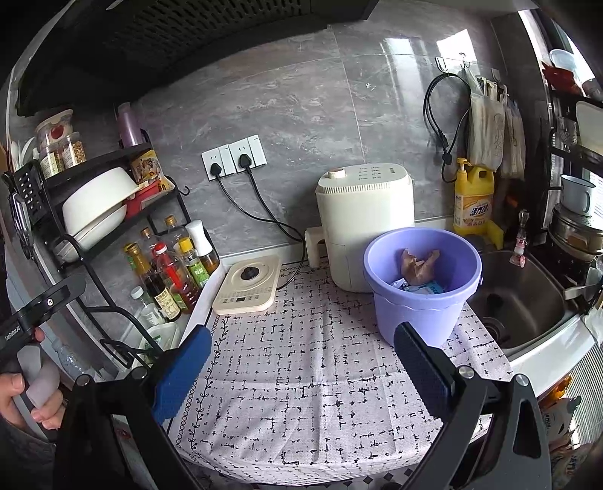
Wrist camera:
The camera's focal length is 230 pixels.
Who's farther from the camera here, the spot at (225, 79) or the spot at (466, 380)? the spot at (225, 79)
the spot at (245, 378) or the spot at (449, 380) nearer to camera the spot at (449, 380)
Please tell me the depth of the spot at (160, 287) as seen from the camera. 55.2 cm
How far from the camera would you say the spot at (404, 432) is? 24.3 cm
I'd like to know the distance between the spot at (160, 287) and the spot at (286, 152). 50.5 cm
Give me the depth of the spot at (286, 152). 56.8 cm
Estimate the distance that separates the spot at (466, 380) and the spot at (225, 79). 70.2 cm
